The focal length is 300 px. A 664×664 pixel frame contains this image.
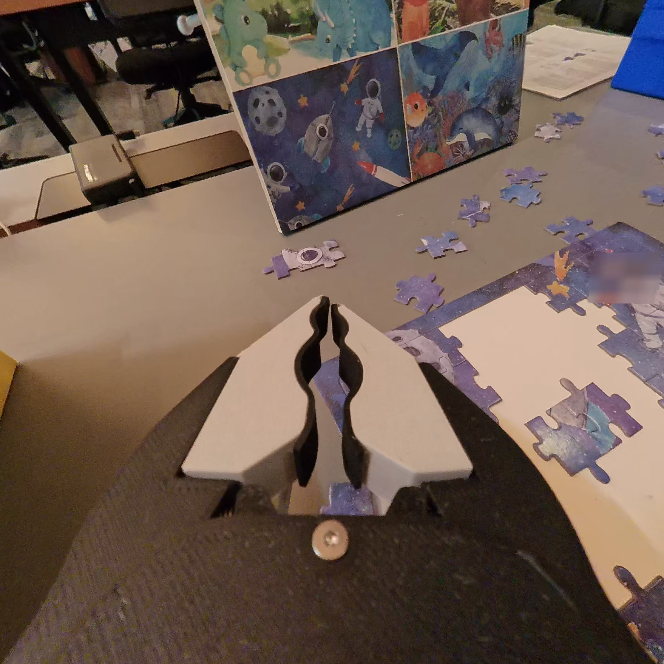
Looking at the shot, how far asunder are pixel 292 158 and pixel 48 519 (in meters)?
0.296

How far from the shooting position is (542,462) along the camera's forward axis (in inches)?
6.43

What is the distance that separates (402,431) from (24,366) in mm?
292

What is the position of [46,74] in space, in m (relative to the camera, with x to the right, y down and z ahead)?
(-2.560, -2.316, 2.778)

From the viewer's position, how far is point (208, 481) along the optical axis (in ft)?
0.207

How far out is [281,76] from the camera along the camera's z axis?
23.6 centimetres

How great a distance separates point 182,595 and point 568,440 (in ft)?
0.652

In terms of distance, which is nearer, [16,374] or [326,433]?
[326,433]

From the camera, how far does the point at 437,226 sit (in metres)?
0.282

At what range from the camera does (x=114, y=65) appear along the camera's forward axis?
269.9cm

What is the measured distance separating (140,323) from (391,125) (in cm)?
28.4

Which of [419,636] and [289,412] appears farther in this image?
[289,412]

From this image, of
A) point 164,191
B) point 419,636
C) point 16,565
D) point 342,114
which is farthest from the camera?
point 164,191

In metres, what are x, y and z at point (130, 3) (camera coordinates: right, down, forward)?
(-0.135, -0.220, 0.206)

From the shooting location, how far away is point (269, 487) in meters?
0.068

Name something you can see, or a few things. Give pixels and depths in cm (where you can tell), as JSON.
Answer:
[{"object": "printed white paper sheet", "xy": [573, 60], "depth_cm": 47.7}, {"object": "grey counter", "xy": [130, 303], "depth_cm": 25.9}, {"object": "white porthole ring", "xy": [306, 257]}]

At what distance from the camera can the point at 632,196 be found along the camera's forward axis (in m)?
0.281

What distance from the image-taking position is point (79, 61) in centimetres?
260.8
